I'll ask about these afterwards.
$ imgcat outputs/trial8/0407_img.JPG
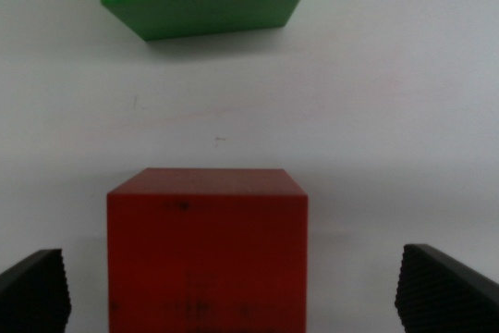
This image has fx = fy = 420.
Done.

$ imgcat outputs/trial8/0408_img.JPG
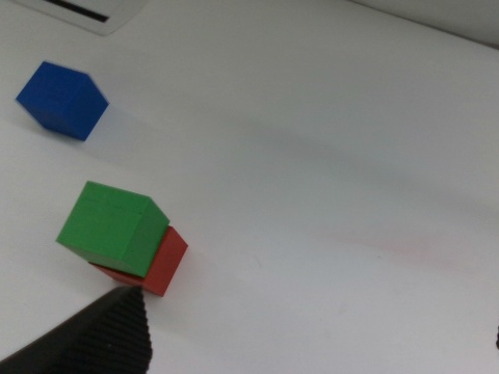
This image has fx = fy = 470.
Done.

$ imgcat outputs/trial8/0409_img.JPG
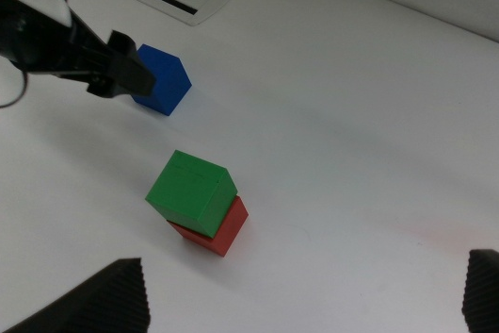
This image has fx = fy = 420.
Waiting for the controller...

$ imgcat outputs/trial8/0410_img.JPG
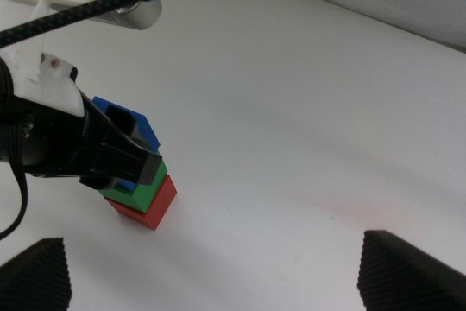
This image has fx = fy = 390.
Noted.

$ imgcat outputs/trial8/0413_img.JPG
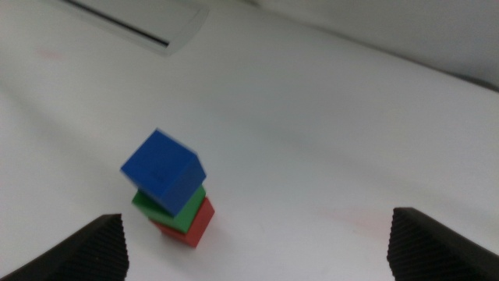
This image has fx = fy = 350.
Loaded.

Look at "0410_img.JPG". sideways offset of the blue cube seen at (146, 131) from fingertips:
5.4 cm to the left
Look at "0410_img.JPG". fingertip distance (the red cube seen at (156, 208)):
28.0 cm
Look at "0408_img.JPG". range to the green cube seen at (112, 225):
32.6 cm
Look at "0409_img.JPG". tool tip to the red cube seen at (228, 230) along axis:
25.2 cm
